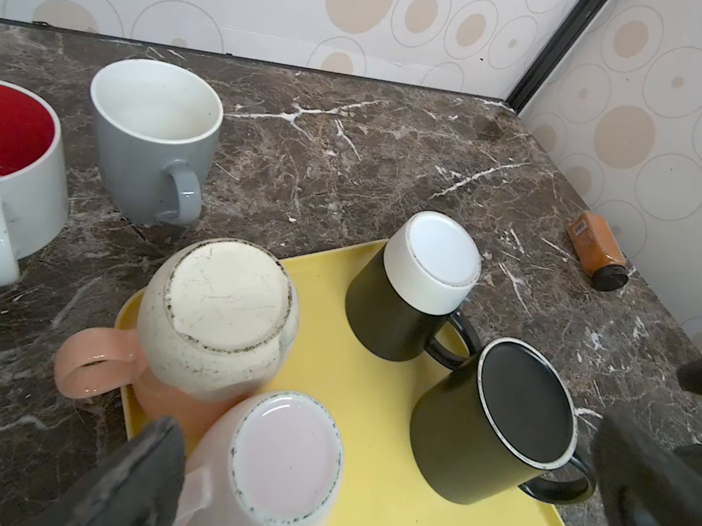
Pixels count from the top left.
If a perception system reported the grey mug @ <153, 144>'s side relative to the gripper in the camera view without error, which side would it report, left or right? Answer in JSON. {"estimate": "left"}
The arm sets a ruler down so it separates the pink mug @ <281, 461> from the grey mug @ <153, 144>. Which side of the ruler is the grey mug @ <153, 144> on in the image, left or right? Answer in JSON. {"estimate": "left"}
If the photo were a map with north at the top, would the peach mug @ <221, 313> be south of the pink mug @ <281, 461>? Answer in JSON. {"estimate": "no"}
If this photo were turned upside down, which would then appear lower in it: the pink mug @ <281, 461> or the peach mug @ <221, 313>? Answer in JSON. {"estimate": "the peach mug"}
